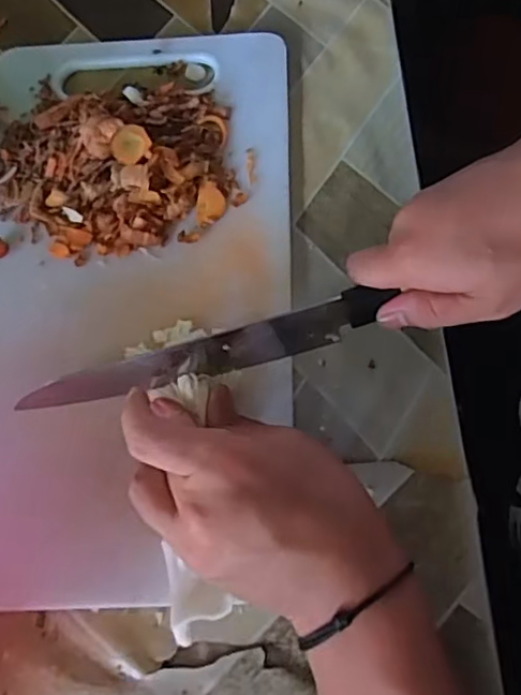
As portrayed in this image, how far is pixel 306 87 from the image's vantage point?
39.4 centimetres

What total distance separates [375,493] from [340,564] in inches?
2.84

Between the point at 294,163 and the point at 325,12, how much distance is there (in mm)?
123

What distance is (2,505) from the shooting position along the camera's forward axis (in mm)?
354

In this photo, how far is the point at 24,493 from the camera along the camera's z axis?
1.162 feet

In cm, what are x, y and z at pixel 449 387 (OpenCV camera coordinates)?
(10.2, 1.7, 34.6)

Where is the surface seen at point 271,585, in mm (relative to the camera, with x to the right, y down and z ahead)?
(7, 86, 279)

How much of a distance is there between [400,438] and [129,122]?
0.790ft

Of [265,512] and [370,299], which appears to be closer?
[265,512]

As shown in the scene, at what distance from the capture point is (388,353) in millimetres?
353

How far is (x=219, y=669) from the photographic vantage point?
1.093 feet

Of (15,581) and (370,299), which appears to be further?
(15,581)

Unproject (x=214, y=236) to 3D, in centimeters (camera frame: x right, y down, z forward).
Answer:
(-2.6, -6.9, 37.3)

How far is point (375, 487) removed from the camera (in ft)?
1.12

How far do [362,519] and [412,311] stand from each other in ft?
0.30

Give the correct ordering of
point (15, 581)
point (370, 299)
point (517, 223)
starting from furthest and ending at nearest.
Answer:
point (15, 581)
point (370, 299)
point (517, 223)

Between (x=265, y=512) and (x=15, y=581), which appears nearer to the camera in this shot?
(x=265, y=512)

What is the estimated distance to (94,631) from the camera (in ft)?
1.13

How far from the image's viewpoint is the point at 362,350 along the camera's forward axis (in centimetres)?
35.5

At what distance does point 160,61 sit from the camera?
0.41 meters

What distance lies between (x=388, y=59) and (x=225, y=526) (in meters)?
0.30

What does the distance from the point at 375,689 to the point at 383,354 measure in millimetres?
148

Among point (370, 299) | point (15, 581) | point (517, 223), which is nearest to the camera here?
point (517, 223)
